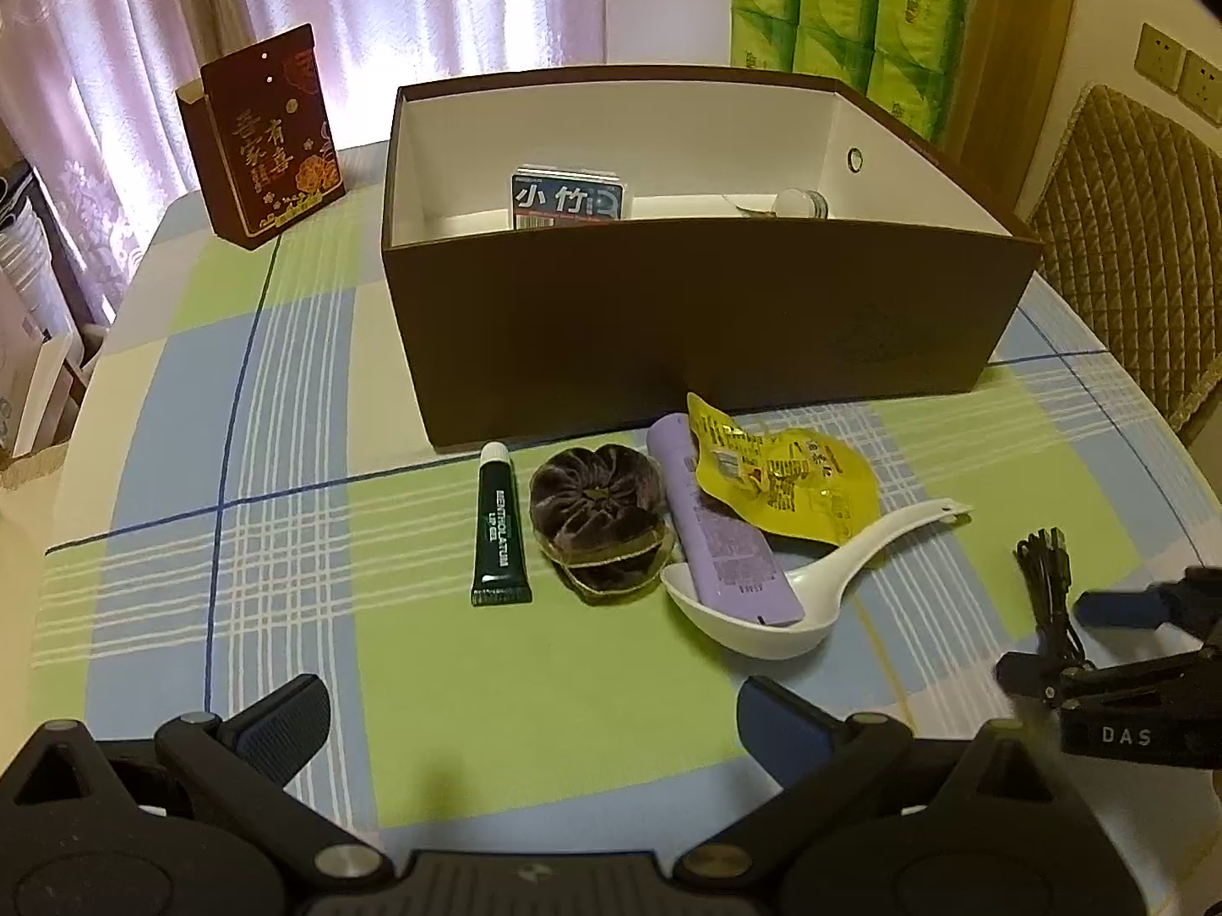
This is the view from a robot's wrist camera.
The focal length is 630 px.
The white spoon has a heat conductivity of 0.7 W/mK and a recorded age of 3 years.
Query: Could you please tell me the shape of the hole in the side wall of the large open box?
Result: Round.
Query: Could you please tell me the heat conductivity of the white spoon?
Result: The white spoon's heat conductivity is 0.7 W/mK.
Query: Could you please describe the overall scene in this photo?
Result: Several small items, including a tube, a scrunched velvety item, a purple tube, a shiny packet and a spoon, lie on a cloth-covered table in front of a large open brown box. Dark gripper parts are visible along the bottom and right edges, and a curtain hangs in the background.
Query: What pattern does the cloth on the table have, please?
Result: The cloth has a plaid pattern in green, blue and cream.
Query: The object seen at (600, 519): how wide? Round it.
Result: It measures about 0.06 m.
